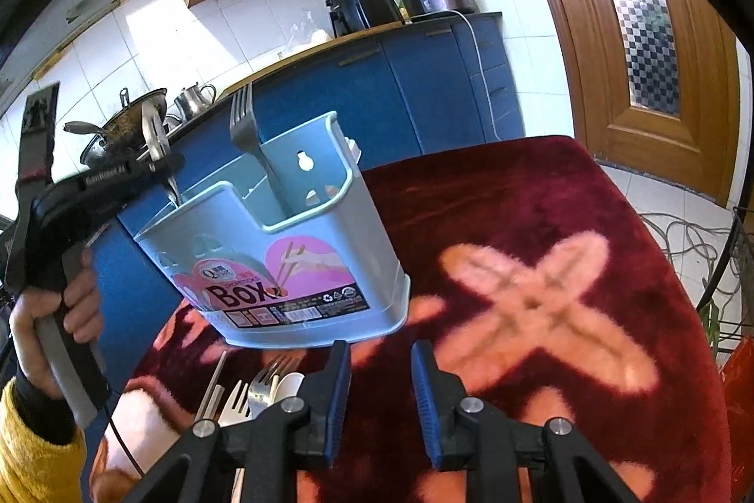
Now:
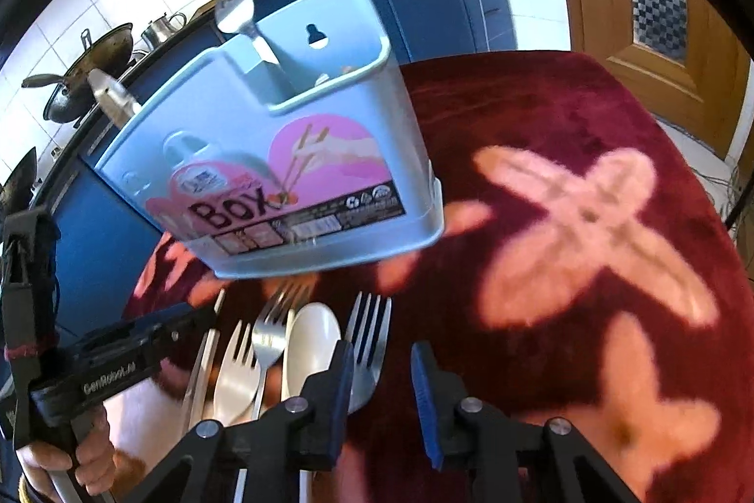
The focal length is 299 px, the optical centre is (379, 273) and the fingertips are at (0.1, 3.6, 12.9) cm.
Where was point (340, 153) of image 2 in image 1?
[315, 263]
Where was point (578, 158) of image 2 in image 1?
[533, 249]
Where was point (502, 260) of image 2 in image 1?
[444, 346]
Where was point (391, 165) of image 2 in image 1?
[353, 273]
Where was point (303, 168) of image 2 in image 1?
[289, 271]
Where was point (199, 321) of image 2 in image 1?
[207, 378]
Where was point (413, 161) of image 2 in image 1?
[373, 269]
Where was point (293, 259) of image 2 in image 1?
[286, 336]
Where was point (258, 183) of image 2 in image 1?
[258, 278]
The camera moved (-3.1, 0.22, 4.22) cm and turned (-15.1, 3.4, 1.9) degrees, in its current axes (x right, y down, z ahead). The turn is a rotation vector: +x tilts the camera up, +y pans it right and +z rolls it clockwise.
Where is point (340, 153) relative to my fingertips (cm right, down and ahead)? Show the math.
Same point in image 1: (315, 263)
Lens distortion: small
Corrected for the turn = (315, 263) rotated by (15.1, -3.4, -1.9) degrees = (291, 183)
Disparity in x = 291 - 340 = -49 px
Pixels from centre = 291 - 379 = -88 px
Depth = (focal length · move right - pixels from centre · move ahead) / disparity = (299 · (-3.1) - (-88) · 4.22) / (-49) = (-926.9 - (-371.36)) / (-49) = -555.54 / (-49) = 11.3 cm
Right of the camera ≈ -1.6 cm
Down from the camera ≈ -4.8 cm
From the fingertips = (right, down, depth) - fingertips = (-1.6, -4.8, 11.3) - (0.1, 3.6, 12.9) = (-1.7, -8.4, -1.6) cm
If I closed now, would that point be between the fingertips? no
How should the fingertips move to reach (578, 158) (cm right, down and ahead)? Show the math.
Same point in image 1: (533, 249)
Lens distortion: too large to triangulate
Depth ≈ 15.8 cm
Right of the camera ≈ 13.5 cm
Down from the camera ≈ -7.8 cm
From the fingertips = (right, down, depth) - fingertips = (13.5, -7.8, 15.8) - (0.1, 3.6, 12.9) = (13.4, -11.4, 2.9) cm
If I closed now, would that point be between the fingertips? no
